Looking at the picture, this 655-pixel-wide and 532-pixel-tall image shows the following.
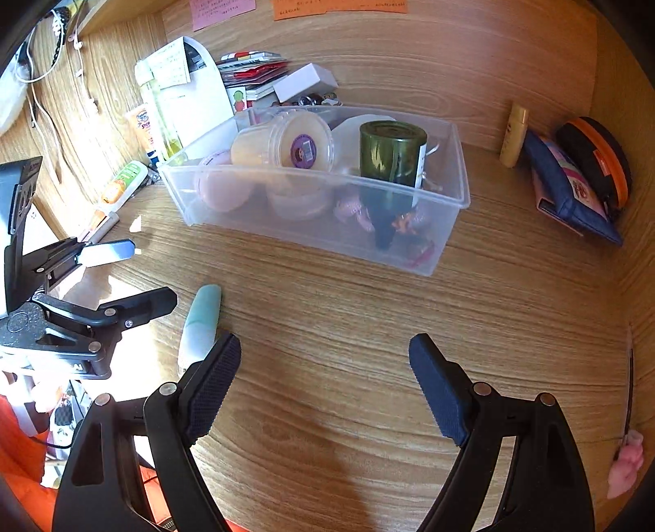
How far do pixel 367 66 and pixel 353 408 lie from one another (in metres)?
0.423

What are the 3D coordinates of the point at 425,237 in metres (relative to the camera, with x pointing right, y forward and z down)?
(0.065, 0.152, -0.022)

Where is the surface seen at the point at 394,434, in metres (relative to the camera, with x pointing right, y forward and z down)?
(0.039, 0.116, 0.091)

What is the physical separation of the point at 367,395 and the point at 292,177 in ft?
0.460

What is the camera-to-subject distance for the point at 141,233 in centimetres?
25.7

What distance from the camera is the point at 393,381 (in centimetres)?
13.7

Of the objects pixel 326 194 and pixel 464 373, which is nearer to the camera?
pixel 464 373

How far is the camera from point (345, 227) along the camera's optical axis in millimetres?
172

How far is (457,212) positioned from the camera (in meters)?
0.126

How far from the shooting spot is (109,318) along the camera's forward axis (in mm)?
94

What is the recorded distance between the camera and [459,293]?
16.9 centimetres

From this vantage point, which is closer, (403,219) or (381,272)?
(403,219)

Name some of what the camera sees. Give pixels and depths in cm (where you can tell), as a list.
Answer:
- black-orange case (597,159)
- clear plastic bin (311,229)
- cream tub (282,141): 15.5 cm
- green jar (391,153): 12.4 cm
- blue pouch (573,196)
- yellow tube (513,135): 23.9 cm

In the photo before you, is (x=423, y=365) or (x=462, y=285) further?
(x=462, y=285)

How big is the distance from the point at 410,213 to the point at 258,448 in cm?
16.4

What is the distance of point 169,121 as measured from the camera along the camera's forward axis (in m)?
0.304

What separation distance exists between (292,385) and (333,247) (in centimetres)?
10.7

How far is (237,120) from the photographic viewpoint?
0.261 metres
